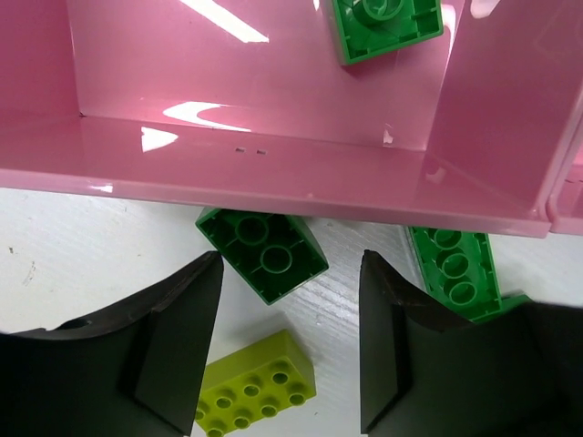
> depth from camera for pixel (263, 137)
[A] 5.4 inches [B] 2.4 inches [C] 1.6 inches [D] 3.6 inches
[A]
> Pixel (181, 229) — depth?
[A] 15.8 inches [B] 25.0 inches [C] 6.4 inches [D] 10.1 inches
[C]
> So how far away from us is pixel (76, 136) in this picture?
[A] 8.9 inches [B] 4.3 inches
[B]
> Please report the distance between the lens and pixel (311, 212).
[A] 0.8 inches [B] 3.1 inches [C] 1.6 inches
[B]
